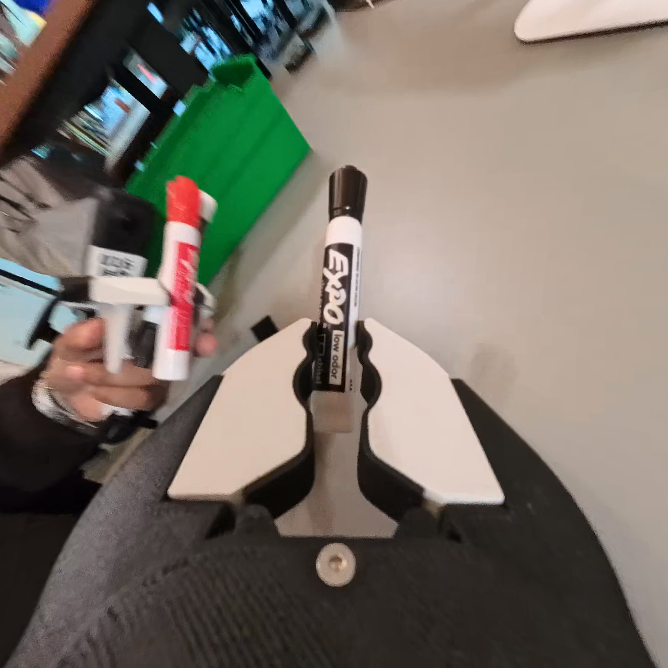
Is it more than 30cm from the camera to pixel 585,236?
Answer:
Nope
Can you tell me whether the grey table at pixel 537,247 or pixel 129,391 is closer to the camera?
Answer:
grey table at pixel 537,247
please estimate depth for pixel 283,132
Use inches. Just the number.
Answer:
14.7
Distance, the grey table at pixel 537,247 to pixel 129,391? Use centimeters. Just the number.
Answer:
28.6
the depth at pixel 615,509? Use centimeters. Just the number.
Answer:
11.7
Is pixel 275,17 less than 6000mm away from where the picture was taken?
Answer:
Yep
